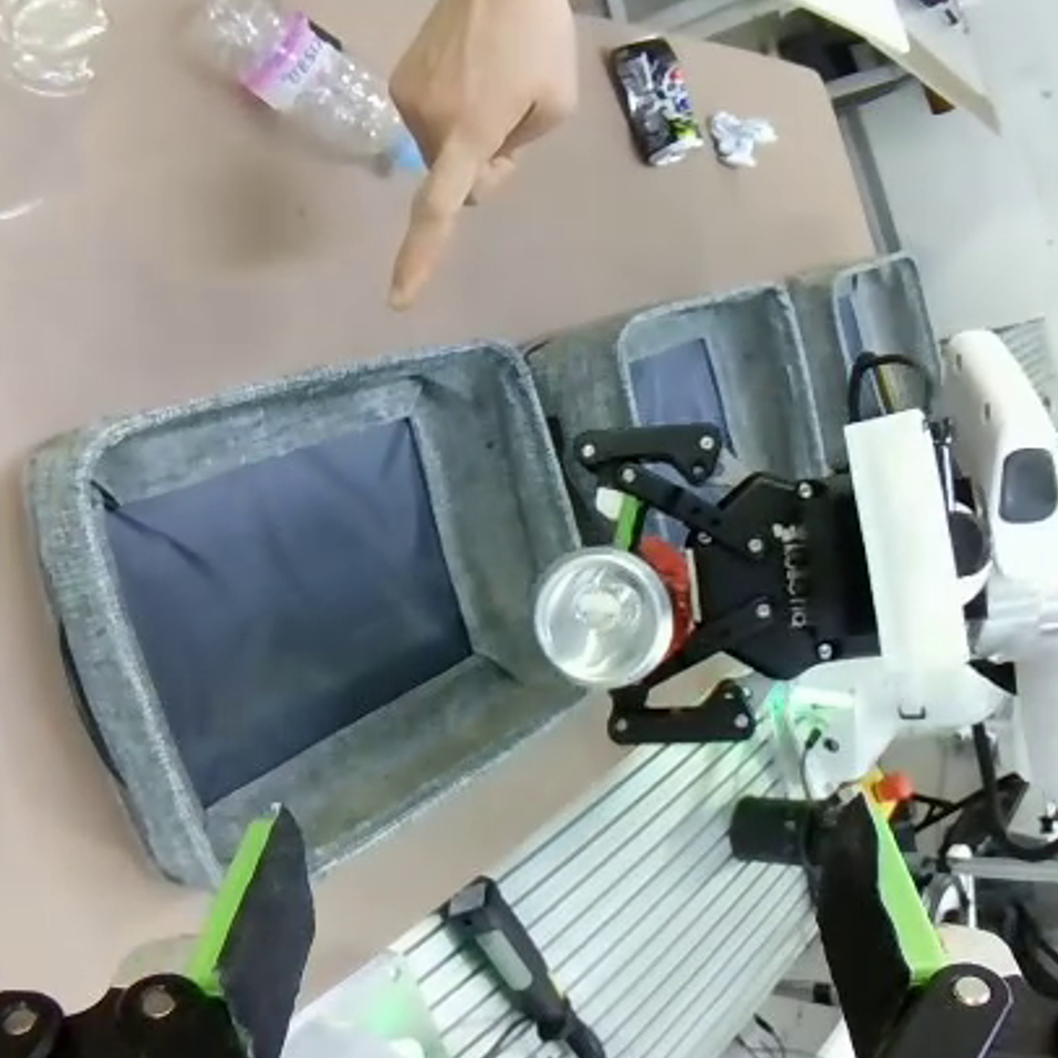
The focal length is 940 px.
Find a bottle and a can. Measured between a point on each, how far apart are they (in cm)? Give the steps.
Bottle: at (298, 66), depth: about 46.7 cm
Can: at (600, 616), depth: about 32.9 cm
Offset in the image plane: about 33.9 cm
Depth offset = 46.7 - 32.9 = 13.8 cm
Straight-line distance = sqrt(offset in the image plane^2 + depth offset^2) = sqrt(33.9^2 + 13.8^2) = 36.6 cm
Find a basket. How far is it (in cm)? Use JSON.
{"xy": [74, 506], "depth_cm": 34.2}
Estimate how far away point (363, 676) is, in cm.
53.6
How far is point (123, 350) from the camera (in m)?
0.44
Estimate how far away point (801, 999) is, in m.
1.55
